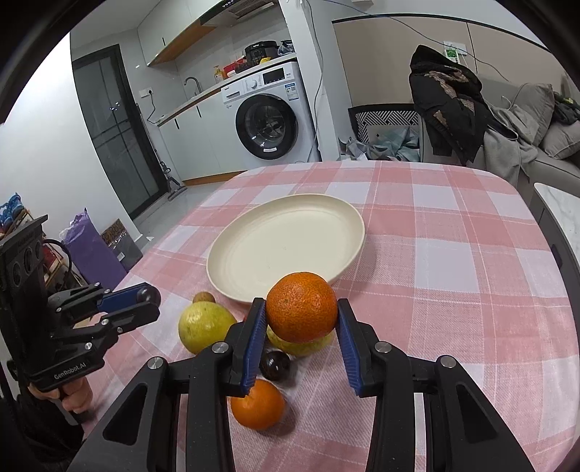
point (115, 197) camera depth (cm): 116.8
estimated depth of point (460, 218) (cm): 24.6
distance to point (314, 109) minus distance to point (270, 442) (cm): 101.6
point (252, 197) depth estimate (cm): 43.5
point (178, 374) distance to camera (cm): 6.7
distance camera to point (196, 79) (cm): 169.1
